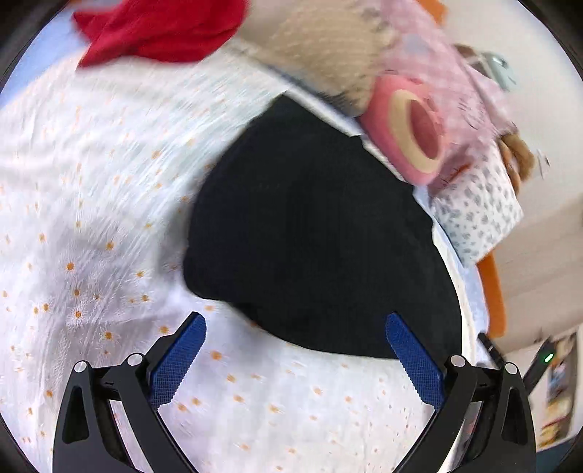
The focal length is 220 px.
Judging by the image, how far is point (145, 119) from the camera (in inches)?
5.89

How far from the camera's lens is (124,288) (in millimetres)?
110

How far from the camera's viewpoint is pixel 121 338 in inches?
3.78

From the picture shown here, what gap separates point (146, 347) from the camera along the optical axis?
0.102 metres

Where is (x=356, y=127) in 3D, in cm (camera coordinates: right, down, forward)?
(15.5, -31.1, 49.2)

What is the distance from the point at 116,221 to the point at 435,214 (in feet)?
2.793

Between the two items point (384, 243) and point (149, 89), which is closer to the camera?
point (149, 89)

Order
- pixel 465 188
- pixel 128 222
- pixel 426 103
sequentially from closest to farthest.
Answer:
pixel 128 222, pixel 426 103, pixel 465 188

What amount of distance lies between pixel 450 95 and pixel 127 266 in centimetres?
90.1

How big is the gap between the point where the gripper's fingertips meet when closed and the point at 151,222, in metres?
0.116

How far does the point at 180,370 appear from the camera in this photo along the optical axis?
0.077 metres

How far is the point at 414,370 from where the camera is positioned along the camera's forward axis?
7.6 centimetres

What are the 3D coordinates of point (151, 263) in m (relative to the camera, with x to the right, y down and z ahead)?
(-0.095, 0.008, 0.128)

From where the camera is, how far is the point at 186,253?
14.4 cm

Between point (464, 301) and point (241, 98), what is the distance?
707 mm

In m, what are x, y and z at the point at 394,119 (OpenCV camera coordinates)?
(0.242, -0.320, 0.442)

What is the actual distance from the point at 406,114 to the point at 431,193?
1.392ft

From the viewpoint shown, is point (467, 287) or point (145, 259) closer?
point (145, 259)

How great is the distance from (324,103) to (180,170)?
1.355 feet

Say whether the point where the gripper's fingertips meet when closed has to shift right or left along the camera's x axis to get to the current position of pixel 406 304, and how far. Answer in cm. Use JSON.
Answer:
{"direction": "right", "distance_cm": 13.9}

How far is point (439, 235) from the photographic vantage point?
1.841 feet

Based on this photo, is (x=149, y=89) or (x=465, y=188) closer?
(x=149, y=89)

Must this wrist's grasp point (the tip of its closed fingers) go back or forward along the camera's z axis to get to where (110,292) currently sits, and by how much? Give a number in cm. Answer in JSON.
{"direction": "back", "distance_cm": 2.8}

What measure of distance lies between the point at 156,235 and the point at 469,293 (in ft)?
3.298

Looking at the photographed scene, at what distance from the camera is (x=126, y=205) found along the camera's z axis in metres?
0.126

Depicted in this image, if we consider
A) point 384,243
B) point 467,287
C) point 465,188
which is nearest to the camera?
point 384,243

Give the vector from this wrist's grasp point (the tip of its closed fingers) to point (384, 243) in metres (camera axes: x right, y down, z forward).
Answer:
(0.111, -0.044, 0.135)
